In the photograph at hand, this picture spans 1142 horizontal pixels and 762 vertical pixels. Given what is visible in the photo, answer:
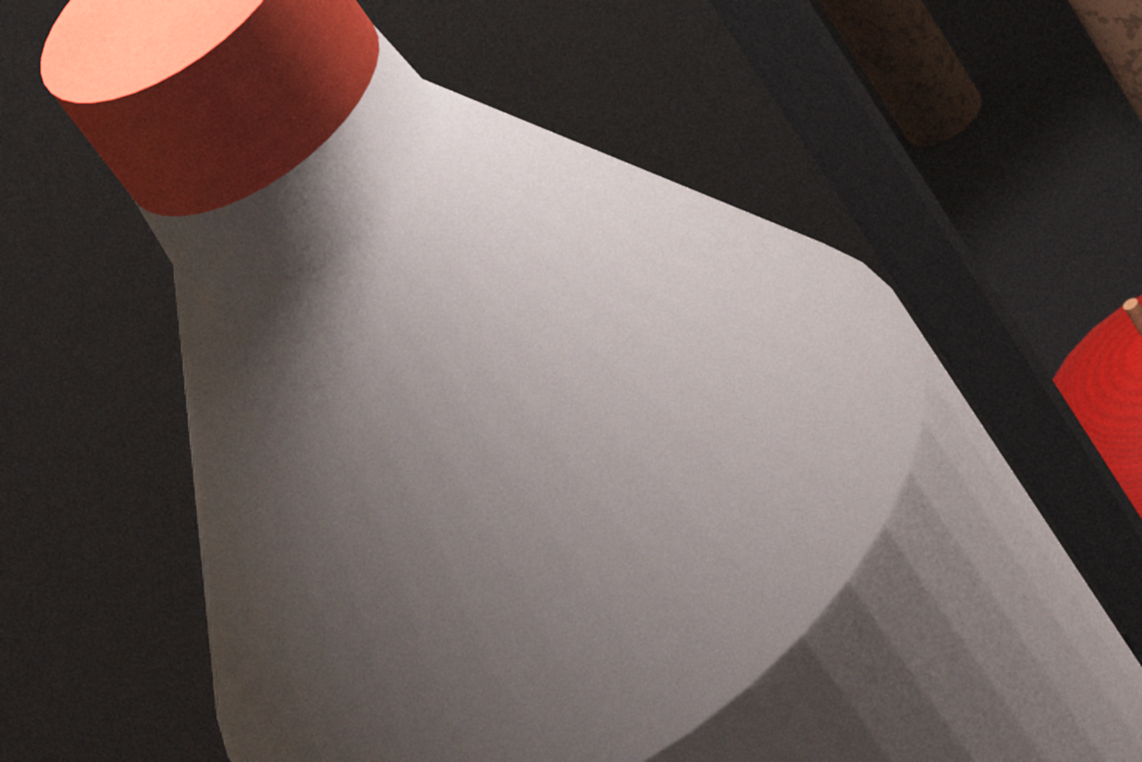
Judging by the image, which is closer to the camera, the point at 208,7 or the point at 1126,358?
the point at 208,7

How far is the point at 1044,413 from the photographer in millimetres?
628

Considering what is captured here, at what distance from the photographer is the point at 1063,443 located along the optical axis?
63.1 centimetres

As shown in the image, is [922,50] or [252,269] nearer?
[252,269]

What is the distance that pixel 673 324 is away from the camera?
0.48m

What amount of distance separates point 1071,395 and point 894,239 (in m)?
0.16

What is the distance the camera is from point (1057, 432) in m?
0.63

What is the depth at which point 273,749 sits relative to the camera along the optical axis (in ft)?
1.61

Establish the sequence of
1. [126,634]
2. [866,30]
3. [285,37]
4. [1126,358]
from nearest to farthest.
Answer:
[285,37] → [126,634] → [1126,358] → [866,30]

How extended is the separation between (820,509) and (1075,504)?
0.550 feet

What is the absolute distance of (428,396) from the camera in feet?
1.53

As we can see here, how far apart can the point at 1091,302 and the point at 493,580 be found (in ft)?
1.43

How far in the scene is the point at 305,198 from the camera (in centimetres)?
46.2

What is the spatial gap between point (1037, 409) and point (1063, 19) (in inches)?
13.66

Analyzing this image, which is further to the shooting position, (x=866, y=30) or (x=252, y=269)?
(x=866, y=30)

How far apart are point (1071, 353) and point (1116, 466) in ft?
0.11

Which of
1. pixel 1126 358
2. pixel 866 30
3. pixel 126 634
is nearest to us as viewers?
pixel 126 634

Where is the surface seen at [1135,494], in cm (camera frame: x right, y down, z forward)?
(9.0, 1.8, 74.3)

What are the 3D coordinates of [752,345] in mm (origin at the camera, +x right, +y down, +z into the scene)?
(19, -4, 480)

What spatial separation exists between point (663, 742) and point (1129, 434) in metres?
0.29

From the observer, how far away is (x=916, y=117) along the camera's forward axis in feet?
3.12

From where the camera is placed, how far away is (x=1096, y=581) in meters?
0.65

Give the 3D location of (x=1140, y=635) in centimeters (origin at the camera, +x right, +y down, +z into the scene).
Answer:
(7.9, 3.5, 65.2)
